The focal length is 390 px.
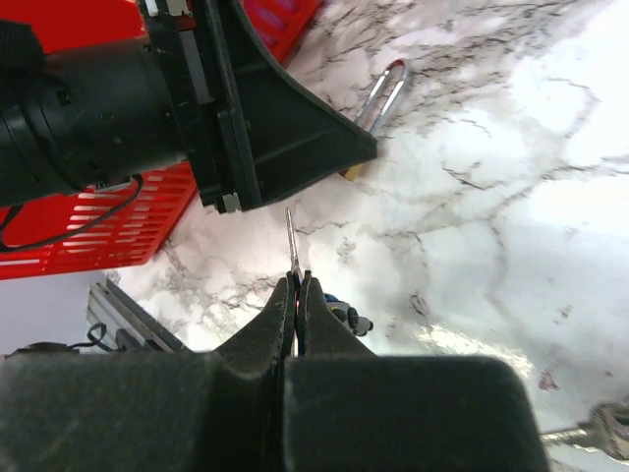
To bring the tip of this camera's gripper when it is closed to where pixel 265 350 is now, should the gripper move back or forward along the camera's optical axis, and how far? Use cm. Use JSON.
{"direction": "back", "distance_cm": 6.7}

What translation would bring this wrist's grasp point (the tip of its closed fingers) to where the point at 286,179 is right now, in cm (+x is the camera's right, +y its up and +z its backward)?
(-1.0, 5.0, -5.1)

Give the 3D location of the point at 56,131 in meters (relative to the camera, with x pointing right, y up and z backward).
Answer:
(-0.099, 0.040, -0.144)

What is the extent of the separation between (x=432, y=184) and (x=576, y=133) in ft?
0.224

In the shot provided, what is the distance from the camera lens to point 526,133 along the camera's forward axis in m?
0.175

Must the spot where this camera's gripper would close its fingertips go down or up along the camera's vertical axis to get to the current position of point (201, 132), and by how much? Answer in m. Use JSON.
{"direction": "up", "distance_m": 0.062}

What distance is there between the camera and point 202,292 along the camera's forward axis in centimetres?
38.9

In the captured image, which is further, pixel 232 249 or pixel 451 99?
pixel 232 249

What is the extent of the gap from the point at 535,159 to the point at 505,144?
0.053 ft

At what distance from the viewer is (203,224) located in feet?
1.302

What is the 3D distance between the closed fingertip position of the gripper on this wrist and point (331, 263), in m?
0.112

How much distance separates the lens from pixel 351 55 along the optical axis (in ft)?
0.851

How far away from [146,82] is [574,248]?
7.29 inches

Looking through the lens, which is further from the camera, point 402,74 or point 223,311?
point 223,311

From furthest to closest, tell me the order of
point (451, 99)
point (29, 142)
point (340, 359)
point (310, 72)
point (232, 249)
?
point (232, 249)
point (310, 72)
point (451, 99)
point (29, 142)
point (340, 359)

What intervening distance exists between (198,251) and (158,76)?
273 millimetres

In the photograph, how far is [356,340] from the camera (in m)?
0.087

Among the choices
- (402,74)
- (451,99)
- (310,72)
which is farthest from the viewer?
(310,72)

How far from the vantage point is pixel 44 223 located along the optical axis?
34.2 cm

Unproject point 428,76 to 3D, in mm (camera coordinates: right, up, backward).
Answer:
(62, 90, -214)

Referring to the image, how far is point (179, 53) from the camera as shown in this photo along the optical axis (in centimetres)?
13.6

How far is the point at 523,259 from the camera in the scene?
172 millimetres

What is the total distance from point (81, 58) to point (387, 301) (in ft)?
0.611

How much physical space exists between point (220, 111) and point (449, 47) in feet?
0.434

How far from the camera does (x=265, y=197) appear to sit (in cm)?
19.0

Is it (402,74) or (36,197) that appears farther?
(402,74)

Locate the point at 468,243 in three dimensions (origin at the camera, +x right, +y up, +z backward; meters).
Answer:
(0.075, -0.003, -0.191)
